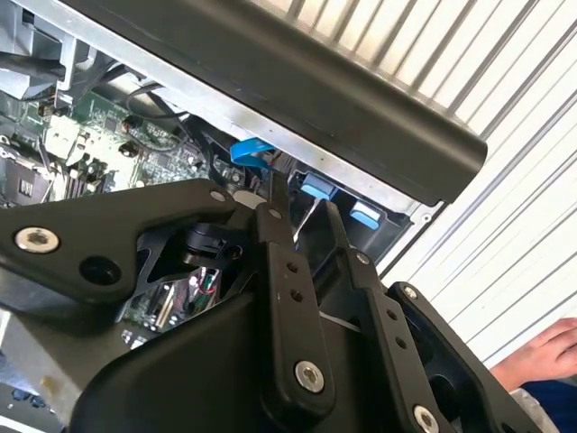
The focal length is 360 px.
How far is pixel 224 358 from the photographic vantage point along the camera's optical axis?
6.9 cm

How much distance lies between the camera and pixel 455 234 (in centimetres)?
37.1

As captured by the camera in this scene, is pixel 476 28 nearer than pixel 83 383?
No

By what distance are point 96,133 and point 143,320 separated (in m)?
0.25

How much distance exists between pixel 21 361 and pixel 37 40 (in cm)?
25.5

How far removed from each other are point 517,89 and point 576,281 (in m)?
0.23

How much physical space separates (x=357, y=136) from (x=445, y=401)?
0.11 metres

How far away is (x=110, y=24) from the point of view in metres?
0.16

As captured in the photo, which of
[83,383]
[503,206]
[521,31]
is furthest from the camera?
[503,206]

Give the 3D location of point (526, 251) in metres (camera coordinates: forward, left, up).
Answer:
(0.365, -0.247, -0.037)

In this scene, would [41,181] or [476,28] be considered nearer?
[476,28]

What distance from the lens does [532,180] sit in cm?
32.8

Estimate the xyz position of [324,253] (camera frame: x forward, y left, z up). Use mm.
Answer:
(131, -13, -14)

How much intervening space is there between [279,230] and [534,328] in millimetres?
444

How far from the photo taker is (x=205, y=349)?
69mm

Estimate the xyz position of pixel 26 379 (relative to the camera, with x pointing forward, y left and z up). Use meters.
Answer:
(0.066, 0.048, -0.031)

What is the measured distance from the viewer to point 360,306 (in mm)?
100

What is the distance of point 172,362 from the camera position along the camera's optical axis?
0.06m

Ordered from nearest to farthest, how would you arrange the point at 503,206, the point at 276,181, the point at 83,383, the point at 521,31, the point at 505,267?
the point at 83,383 → the point at 276,181 → the point at 521,31 → the point at 503,206 → the point at 505,267

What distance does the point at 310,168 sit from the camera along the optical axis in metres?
0.19

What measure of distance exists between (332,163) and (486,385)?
0.11 m

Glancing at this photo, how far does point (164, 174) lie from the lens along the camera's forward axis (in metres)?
0.36

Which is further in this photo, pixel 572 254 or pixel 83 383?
pixel 572 254
